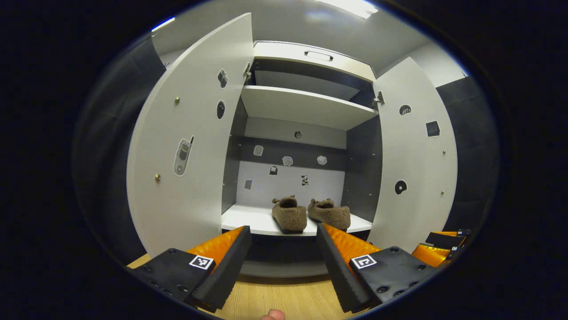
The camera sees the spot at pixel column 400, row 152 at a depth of 0.314 meters.
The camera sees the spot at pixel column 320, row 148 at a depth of 0.636 meters.
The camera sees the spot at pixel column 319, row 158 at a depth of 0.637 meters.
